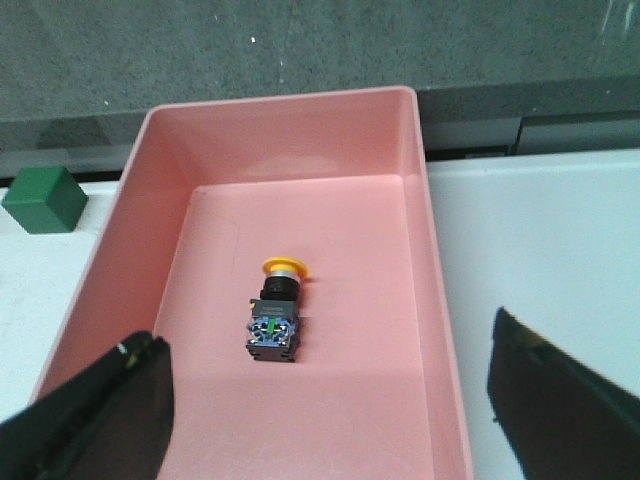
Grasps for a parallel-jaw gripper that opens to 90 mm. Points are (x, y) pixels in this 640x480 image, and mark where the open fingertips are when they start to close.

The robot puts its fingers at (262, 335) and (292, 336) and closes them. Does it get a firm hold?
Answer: No

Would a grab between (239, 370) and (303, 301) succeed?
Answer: Yes

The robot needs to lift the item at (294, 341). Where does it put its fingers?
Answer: [[242, 335], [313, 337]]

